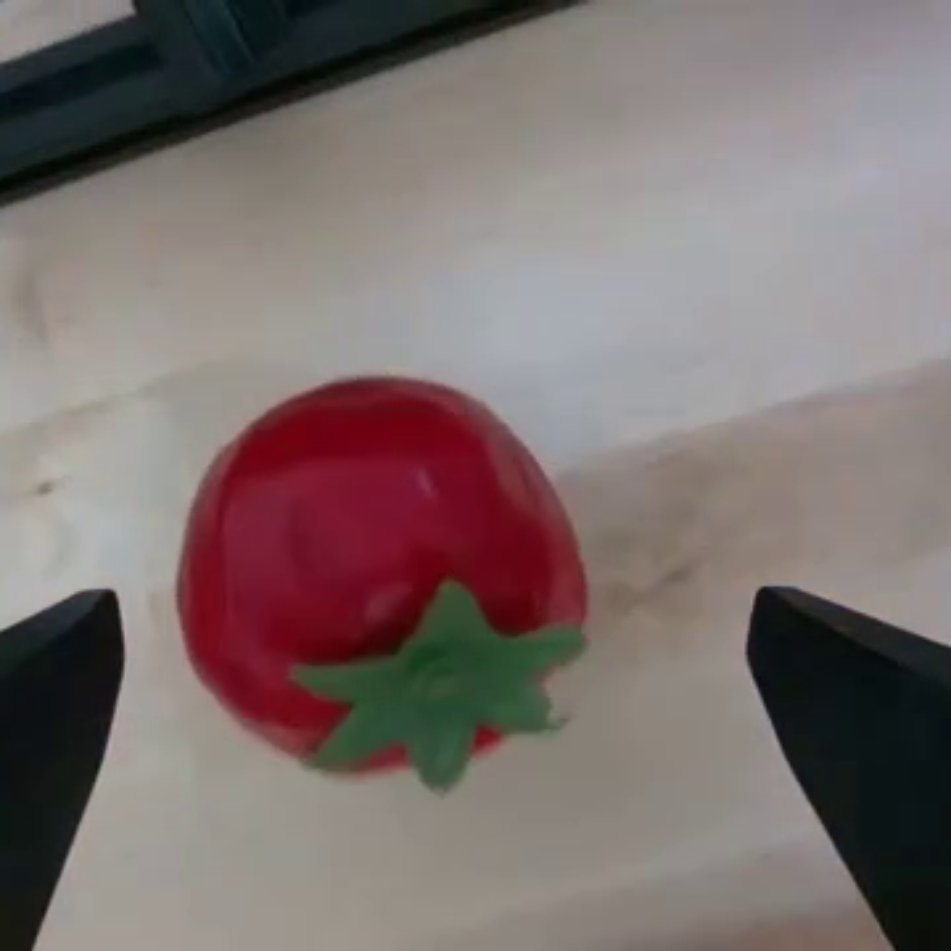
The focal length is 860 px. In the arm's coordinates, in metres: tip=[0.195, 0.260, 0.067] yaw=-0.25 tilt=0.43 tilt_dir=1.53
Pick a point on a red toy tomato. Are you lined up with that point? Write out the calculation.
Red toy tomato: pixel (376, 595)
Where the gripper would land: (437, 625)
Offset right in the image ≈ -0.009 m
Offset up in the image ≈ 0.004 m
Image right, in the arm's axes = (cos(yaw), sin(yaw)) = (cos(-0.25), sin(-0.25)) = (0.969, -0.247)
Image up, in the arm's axes = (-sin(yaw), cos(yaw)) = (0.247, 0.969)
Move = offset right * image right + offset up * image up = -0.009 * (0.969, -0.247) + 0.004 * (0.247, 0.969) = (-0.008, 0.006) m
Target = tip + move = (0.195, 0.260) + (-0.008, 0.006) = (0.187, 0.266) m
Length of the move = sqrt((-0.008)^2 + 0.006^2) = 0.010 m
Lined up (within 0.02 m)? 0.010 < 0.02, so yes
